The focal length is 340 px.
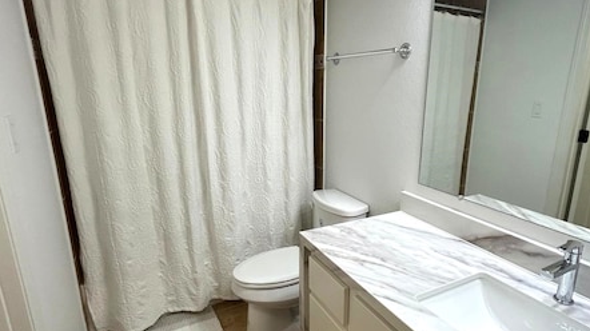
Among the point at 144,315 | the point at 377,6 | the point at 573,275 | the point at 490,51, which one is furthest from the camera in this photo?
the point at 144,315

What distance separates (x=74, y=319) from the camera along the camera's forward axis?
1652 mm

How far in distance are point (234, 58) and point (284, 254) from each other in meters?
1.12

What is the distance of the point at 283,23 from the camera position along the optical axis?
1.97 metres

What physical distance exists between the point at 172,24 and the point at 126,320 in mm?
1589

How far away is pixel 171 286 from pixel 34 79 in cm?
124

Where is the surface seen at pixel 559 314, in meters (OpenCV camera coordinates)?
(0.68, 0.38, 0.81)

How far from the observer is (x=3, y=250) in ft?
3.24

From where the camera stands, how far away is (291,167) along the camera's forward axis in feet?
7.07

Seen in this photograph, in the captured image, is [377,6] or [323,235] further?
[377,6]

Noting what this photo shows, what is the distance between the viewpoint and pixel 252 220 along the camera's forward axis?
215 centimetres

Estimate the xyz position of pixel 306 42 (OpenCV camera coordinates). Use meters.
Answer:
(0.08, -0.73, 2.04)

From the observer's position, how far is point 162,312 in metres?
2.01

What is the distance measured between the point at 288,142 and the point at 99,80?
1.01 metres

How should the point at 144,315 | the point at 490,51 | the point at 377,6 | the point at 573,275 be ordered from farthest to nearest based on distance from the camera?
the point at 144,315 → the point at 377,6 → the point at 490,51 → the point at 573,275

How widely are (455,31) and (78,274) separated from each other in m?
2.20

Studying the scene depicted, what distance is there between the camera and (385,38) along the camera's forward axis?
5.15ft

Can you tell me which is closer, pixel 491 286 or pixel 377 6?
pixel 491 286

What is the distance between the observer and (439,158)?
1375 mm

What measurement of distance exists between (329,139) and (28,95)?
1449mm

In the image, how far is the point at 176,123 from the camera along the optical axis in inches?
73.4

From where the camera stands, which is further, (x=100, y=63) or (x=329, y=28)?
(x=329, y=28)

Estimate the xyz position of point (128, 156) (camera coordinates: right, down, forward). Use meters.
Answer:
(-0.83, -0.04, 1.78)
